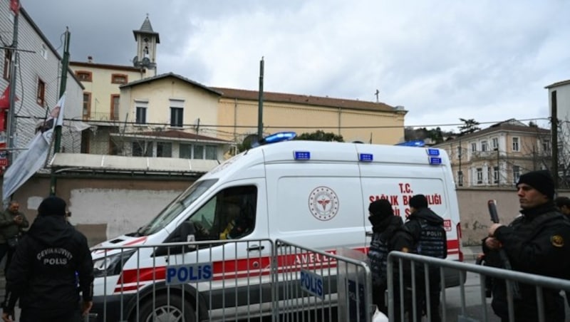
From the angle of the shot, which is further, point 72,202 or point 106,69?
point 106,69

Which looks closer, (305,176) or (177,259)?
(177,259)

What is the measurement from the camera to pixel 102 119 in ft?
120

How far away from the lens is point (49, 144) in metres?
10.6

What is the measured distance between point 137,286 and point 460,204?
40.4ft

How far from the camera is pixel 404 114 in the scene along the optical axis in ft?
164

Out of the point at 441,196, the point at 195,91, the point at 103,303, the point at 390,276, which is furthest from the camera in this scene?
the point at 195,91

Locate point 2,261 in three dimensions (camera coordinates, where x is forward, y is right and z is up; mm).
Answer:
(8062, -5802, -2056)

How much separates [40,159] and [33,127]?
28.5ft

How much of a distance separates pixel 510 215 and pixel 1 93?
19742 mm

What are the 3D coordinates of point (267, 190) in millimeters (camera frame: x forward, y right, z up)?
(5289, -235, -398)

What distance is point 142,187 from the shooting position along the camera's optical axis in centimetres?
1120

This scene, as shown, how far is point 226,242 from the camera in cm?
425

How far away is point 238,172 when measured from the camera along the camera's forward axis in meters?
5.24

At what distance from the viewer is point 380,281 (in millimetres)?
4160

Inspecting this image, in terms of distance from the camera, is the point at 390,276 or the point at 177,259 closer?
the point at 390,276

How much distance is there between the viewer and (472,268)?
198 cm

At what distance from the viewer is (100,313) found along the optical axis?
4164mm

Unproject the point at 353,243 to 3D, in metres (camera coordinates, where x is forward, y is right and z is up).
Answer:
(5.65, 0.98, -1.18)

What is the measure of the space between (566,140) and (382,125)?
20070 mm

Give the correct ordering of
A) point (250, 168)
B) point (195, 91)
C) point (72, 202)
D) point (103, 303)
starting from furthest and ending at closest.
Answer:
point (195, 91) → point (72, 202) → point (250, 168) → point (103, 303)

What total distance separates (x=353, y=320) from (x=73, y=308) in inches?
94.0

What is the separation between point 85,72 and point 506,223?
42.7 m
